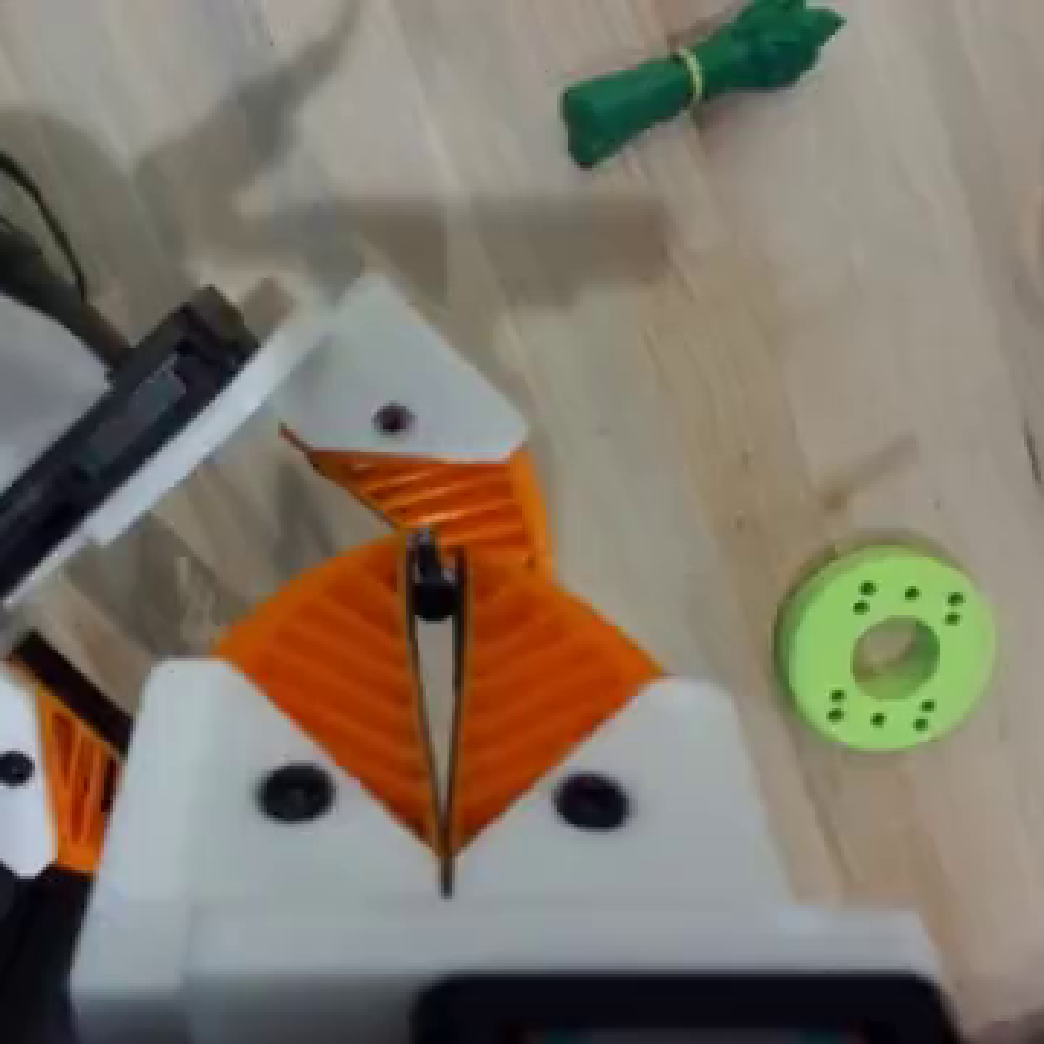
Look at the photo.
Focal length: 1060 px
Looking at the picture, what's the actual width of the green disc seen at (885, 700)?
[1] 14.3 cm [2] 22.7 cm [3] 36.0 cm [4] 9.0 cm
[4] 9.0 cm
